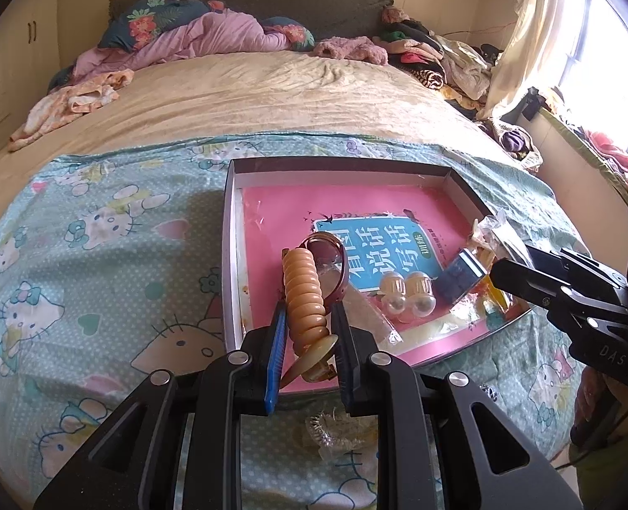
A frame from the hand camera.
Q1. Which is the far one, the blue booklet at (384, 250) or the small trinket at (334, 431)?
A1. blue booklet

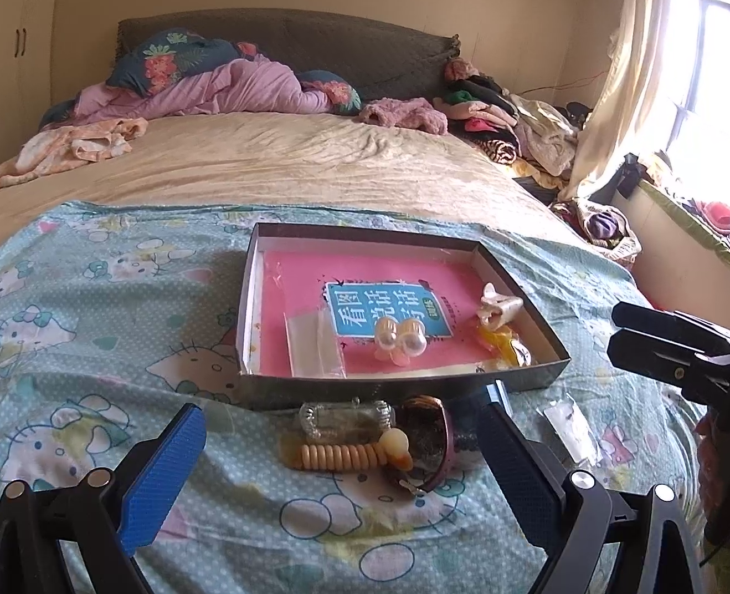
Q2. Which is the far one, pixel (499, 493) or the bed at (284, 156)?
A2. bed at (284, 156)

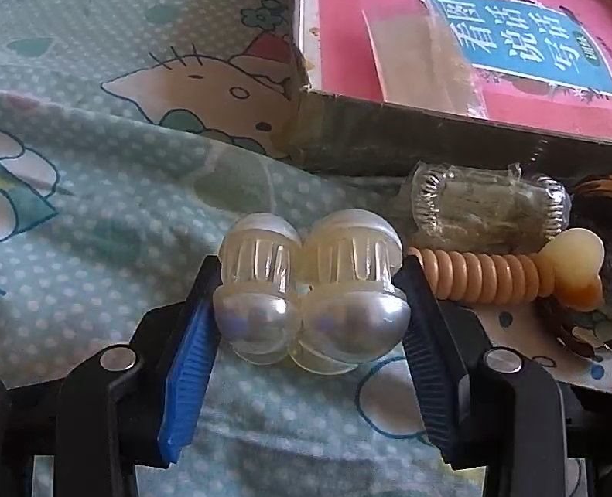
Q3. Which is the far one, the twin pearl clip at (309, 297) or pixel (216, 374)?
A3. pixel (216, 374)

